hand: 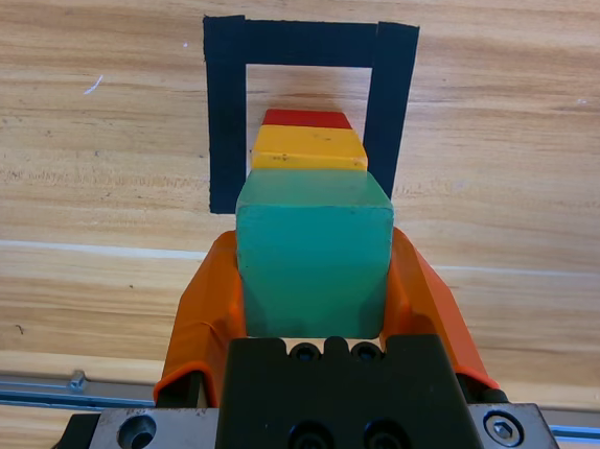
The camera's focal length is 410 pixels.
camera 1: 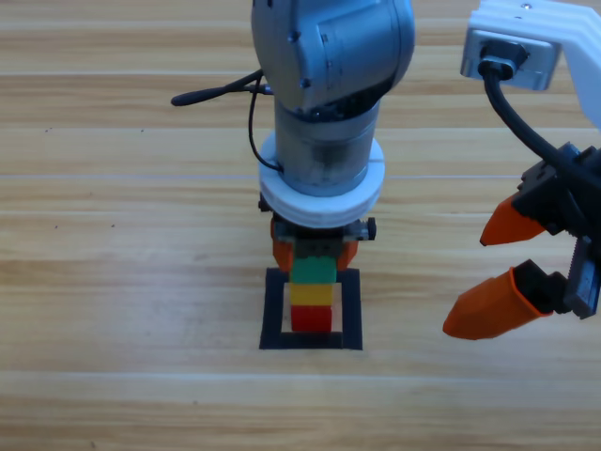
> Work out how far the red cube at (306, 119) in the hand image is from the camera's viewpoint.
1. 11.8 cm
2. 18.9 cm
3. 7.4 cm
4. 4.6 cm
2
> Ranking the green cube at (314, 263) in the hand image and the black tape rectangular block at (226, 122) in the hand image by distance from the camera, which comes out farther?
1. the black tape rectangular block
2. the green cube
1
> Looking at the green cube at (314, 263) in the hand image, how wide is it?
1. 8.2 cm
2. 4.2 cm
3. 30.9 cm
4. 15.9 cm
2
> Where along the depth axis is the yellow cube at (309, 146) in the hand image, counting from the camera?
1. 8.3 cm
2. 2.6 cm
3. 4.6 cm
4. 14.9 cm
4
